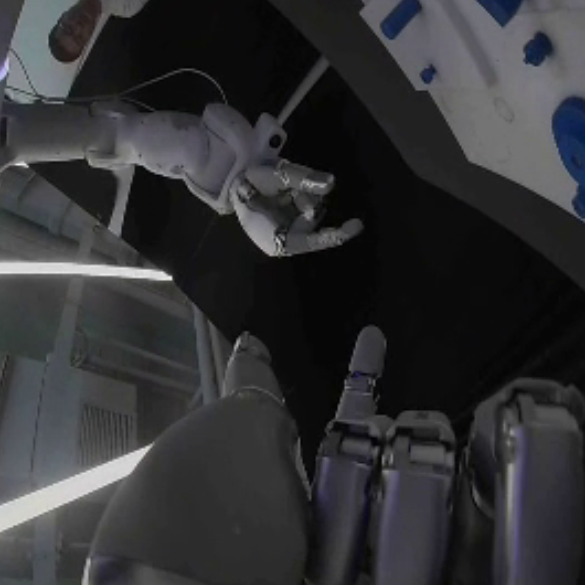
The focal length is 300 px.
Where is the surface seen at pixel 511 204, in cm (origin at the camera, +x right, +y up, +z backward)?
(27.4, 10.5, -33.0)

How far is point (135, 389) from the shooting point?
2546 millimetres

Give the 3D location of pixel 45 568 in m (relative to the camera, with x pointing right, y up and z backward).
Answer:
(-1.619, -1.304, -1.154)

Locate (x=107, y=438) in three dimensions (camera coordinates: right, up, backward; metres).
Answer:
(-1.605, -0.927, -2.138)

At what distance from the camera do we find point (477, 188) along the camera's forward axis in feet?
1.329

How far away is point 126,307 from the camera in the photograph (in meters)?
3.021

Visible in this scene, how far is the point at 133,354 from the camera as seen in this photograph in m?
2.758

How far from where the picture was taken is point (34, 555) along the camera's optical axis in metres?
1.163

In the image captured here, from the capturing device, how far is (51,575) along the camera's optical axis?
1.150 meters

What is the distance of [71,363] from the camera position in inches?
93.76

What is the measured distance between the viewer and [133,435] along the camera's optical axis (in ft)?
7.478

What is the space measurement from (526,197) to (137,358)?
3.112 meters

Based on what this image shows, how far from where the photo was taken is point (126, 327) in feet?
9.562

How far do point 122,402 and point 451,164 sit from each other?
9.287ft
